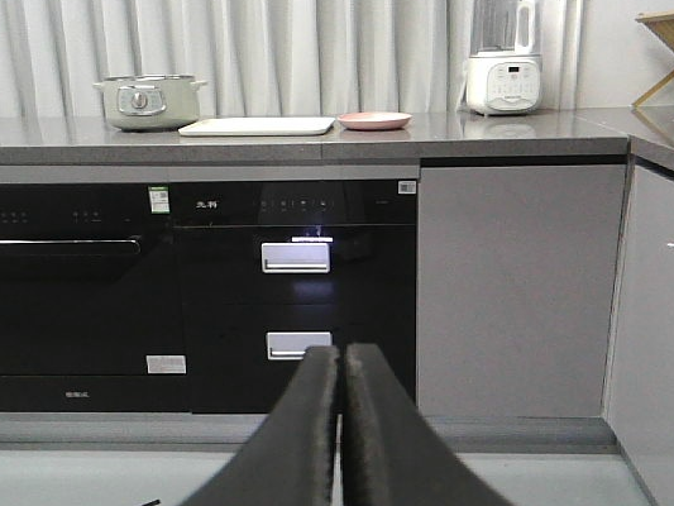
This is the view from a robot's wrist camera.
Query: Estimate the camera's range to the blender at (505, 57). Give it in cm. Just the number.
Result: 176
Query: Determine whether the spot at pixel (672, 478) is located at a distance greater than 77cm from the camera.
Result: Yes.
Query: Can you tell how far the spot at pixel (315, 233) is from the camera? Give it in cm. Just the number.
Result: 152
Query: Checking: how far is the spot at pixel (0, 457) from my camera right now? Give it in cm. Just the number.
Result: 174
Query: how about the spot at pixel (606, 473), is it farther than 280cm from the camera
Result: No.
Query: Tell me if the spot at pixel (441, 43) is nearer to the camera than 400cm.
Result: Yes.
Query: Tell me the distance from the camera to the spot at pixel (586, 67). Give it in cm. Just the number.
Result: 194
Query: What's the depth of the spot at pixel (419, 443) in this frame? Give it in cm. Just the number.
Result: 8
